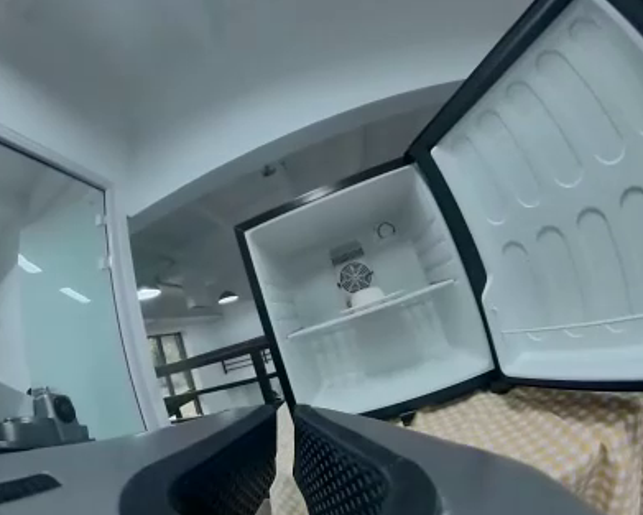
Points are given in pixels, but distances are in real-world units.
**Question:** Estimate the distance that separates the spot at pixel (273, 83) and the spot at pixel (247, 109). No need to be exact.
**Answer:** ~27 cm

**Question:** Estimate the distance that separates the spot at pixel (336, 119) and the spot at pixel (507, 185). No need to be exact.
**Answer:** ~146 cm

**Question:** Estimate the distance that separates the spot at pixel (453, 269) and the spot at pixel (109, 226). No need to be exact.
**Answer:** ~182 cm

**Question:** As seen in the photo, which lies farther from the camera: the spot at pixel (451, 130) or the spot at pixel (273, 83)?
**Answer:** The spot at pixel (273, 83) is deeper.

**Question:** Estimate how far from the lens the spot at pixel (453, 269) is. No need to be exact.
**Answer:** It's roughly 46 cm from the lens.

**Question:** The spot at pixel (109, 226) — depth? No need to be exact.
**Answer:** Estimated at 127 cm.

